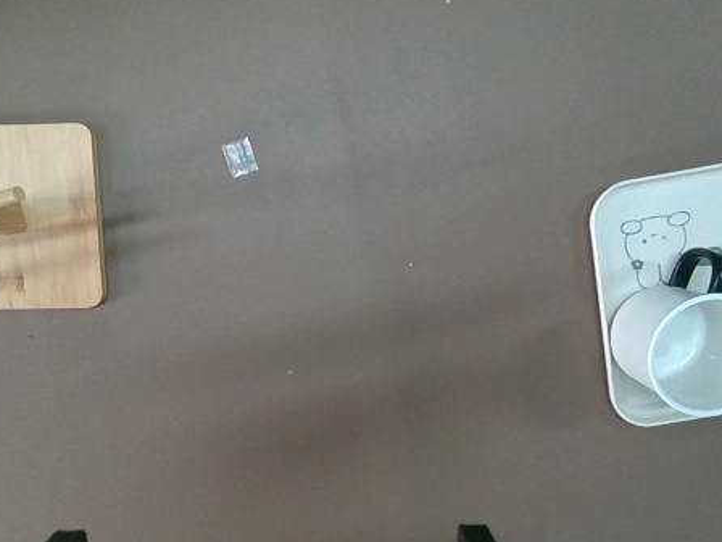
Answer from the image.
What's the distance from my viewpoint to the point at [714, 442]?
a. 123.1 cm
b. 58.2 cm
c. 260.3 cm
b.
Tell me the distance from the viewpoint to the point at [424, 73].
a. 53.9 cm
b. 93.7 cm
a.
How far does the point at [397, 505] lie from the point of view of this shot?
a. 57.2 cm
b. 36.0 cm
a.
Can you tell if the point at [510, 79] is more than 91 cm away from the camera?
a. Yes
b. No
b.
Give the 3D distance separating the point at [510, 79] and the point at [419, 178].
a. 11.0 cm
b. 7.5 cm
a.
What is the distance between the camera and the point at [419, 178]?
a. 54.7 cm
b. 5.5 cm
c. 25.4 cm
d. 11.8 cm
a.
